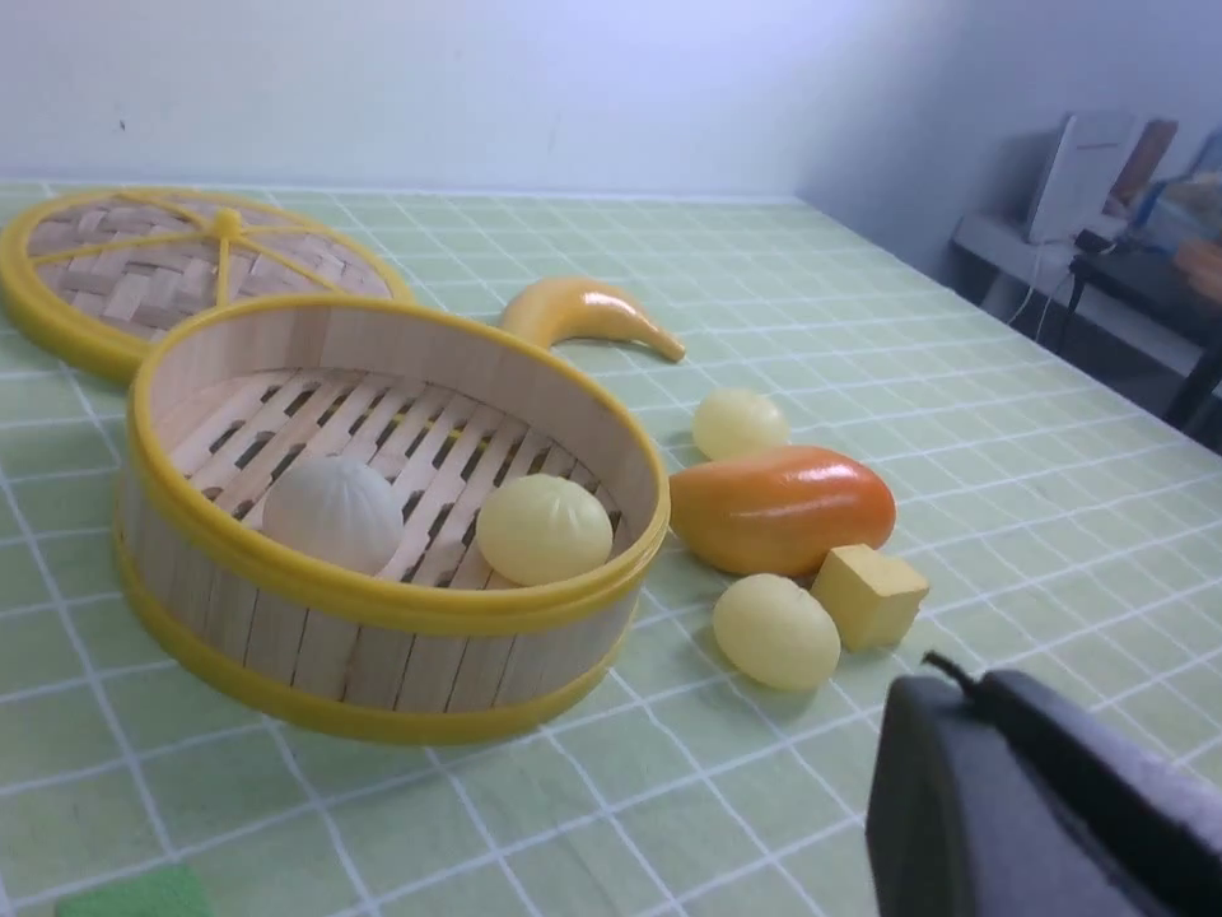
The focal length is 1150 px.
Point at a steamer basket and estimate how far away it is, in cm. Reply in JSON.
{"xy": [413, 653], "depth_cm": 38.6}
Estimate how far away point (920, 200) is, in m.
1.29
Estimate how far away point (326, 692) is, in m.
0.39
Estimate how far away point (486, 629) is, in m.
0.39
